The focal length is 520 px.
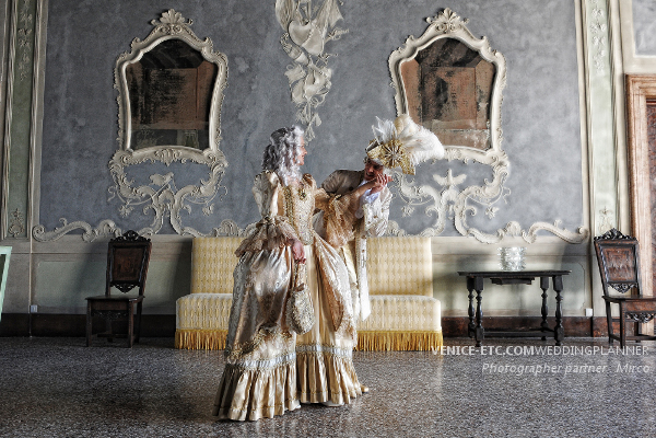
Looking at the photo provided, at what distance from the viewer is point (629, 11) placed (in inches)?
233

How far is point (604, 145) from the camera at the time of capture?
19.1 feet

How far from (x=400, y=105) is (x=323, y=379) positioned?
381 centimetres

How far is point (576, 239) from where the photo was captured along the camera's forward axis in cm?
574

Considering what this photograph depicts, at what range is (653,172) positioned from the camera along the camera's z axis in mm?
5953

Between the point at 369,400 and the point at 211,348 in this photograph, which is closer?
the point at 369,400

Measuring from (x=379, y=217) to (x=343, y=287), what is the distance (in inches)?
18.3

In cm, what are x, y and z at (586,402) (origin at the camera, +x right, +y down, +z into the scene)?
(148, 105, 297)

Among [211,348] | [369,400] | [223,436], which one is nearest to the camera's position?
[223,436]

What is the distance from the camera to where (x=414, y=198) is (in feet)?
19.1

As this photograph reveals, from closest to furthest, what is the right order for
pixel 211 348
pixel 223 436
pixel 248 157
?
pixel 223 436
pixel 211 348
pixel 248 157

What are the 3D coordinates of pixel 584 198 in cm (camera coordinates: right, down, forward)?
(286, -23, 579)

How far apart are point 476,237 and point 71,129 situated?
15.7ft

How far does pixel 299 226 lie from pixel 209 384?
4.56 ft

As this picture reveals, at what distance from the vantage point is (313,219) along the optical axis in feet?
10.2

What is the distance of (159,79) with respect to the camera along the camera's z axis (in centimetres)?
600

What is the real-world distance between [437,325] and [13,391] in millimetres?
3469

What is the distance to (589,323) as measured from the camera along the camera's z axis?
5652mm

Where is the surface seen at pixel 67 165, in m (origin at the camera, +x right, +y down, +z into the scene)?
(-3.00, -0.61, 5.97)

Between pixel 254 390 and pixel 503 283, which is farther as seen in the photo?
pixel 503 283

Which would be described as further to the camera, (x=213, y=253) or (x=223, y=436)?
(x=213, y=253)

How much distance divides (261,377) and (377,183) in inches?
49.0

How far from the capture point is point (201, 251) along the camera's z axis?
562 centimetres
